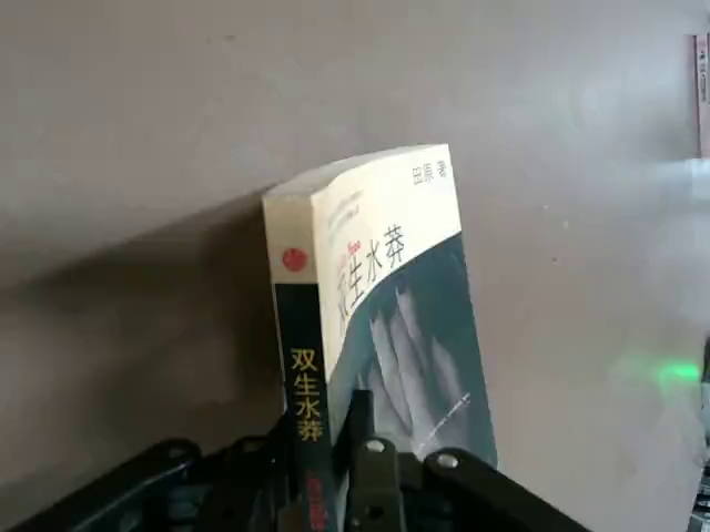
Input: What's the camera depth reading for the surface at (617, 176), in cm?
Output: About 48.7 centimeters.
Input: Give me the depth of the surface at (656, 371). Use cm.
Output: About 61.9 centimeters.
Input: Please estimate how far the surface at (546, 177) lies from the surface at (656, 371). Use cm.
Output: About 44.2 centimeters.
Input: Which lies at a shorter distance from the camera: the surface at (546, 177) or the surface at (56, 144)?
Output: The surface at (56, 144).
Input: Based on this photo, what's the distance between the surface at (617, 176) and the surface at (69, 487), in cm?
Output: About 55.3 centimeters.
